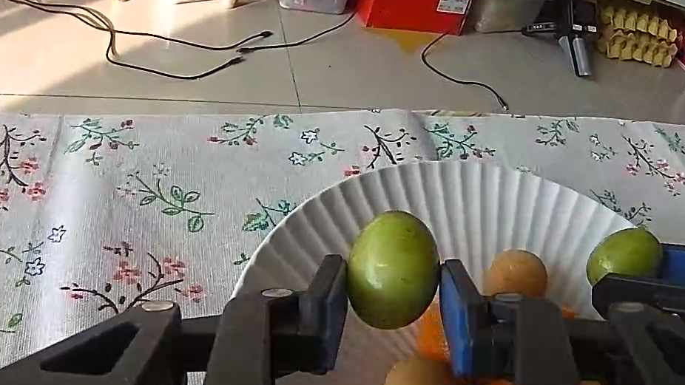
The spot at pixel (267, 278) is 3.7 centimetres above the tabletop.
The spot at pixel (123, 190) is 0.0 centimetres above the tabletop.
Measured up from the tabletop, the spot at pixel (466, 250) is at 2.0 centimetres.
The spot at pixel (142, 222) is 0.0 centimetres above the tabletop.
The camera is 18.0 centimetres above the tabletop.
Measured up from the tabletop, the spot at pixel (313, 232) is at 3.5 centimetres.
